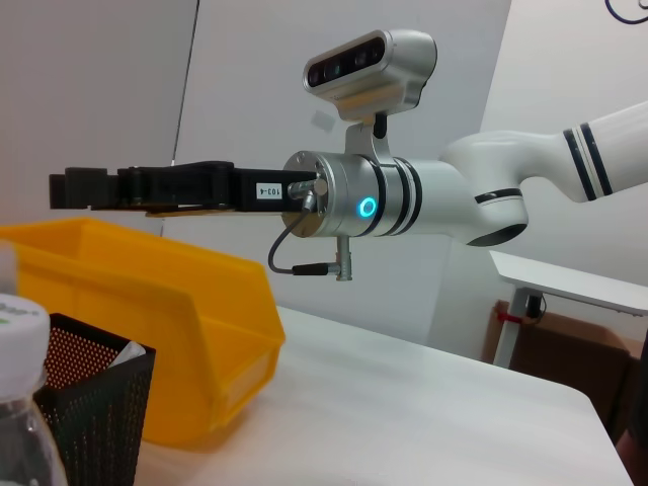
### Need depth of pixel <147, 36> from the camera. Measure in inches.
27.9

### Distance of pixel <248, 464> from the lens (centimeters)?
45.3

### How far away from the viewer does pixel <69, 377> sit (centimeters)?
35.5

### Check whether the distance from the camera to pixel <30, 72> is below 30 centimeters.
Nope.

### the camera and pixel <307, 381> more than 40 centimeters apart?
Yep.

